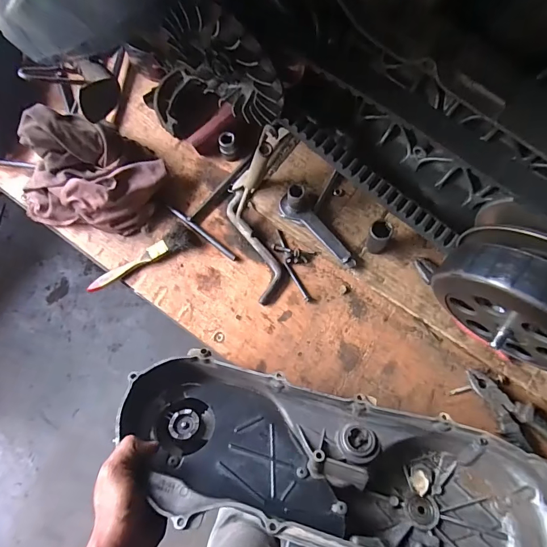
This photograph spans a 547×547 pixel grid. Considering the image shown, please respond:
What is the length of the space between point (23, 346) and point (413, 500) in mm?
1253

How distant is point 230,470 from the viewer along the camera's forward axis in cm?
45.0

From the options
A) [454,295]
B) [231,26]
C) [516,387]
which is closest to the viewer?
[231,26]

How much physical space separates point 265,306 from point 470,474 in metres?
0.32

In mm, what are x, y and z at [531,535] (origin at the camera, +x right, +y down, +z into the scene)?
(258, 262, 398)

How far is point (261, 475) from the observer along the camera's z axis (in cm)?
44.5

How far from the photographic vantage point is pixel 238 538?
0.67m

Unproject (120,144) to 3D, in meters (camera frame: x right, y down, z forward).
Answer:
(-0.224, -0.187, 0.580)

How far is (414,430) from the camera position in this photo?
453 mm

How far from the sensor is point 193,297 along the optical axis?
0.56 m

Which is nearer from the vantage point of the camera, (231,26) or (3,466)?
(231,26)

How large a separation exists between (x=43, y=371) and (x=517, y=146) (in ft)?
4.54

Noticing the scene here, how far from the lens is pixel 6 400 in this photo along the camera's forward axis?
1.21 m

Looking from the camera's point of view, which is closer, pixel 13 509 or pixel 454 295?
pixel 454 295

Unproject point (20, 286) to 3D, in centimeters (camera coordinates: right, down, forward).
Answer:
(-86.3, 4.6, 135.9)

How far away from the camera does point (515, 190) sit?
0.24 metres

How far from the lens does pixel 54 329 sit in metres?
1.29

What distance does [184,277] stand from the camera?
570 mm

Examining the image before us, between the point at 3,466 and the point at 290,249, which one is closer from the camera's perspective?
the point at 290,249

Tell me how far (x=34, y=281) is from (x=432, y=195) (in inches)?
54.14

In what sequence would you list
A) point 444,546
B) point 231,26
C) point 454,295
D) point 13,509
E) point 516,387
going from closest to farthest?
point 231,26 → point 454,295 → point 444,546 → point 516,387 → point 13,509

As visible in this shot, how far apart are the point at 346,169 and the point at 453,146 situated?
0.386 feet

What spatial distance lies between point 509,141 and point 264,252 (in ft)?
1.23
